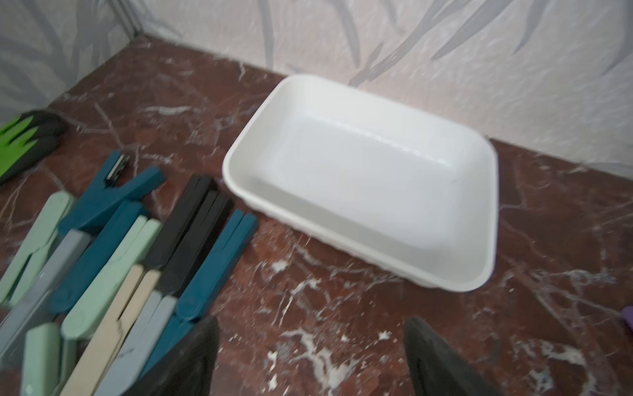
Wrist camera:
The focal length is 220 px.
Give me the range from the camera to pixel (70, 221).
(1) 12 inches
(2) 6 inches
1
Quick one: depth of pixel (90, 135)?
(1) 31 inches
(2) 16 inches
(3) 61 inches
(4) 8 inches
2
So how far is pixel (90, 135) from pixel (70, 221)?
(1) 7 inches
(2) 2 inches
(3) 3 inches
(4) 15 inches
1
